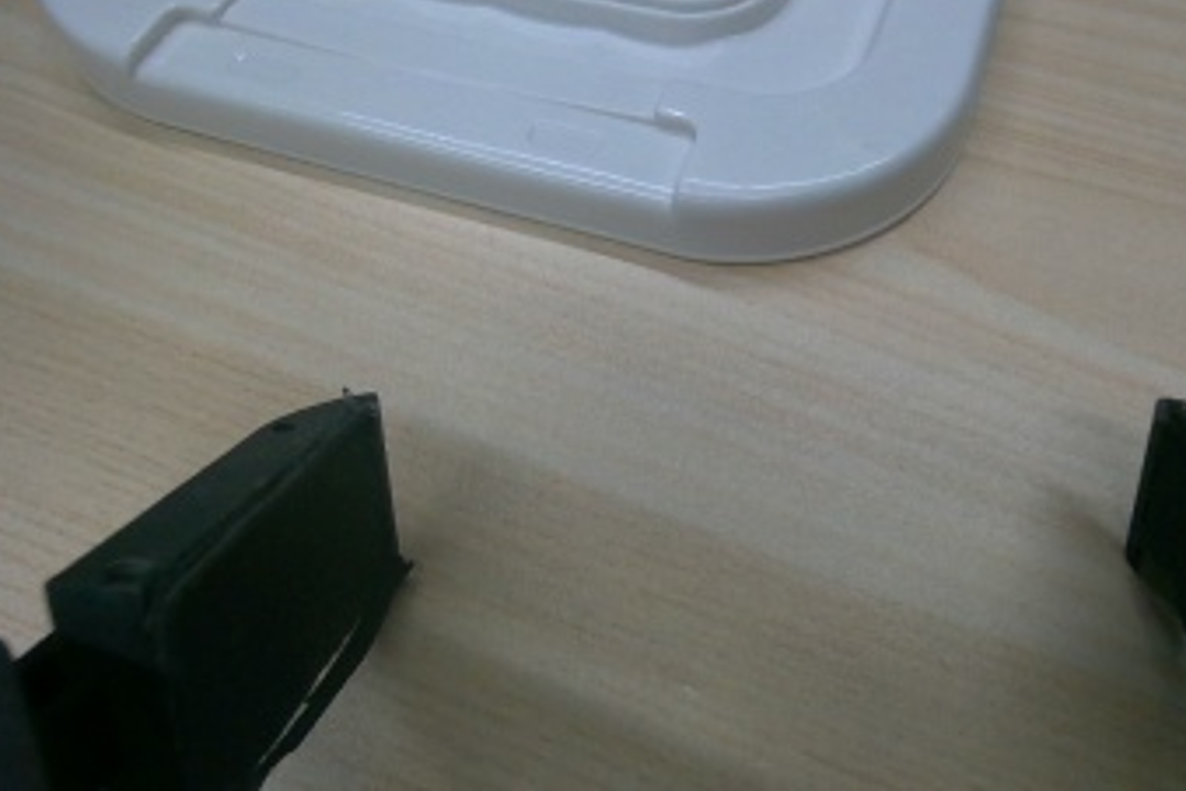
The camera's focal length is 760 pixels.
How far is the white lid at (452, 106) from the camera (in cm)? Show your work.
Real size ~ 13.9 cm
Edge pixels: (127, 106), (970, 106)
Size in the image = 970 - 127 = 843 px
Depth = focal length * real size / size in the image = 760 * 13.9 / 843 = 12.5 cm
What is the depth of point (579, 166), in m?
0.113
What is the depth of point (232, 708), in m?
0.057
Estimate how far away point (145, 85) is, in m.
0.124
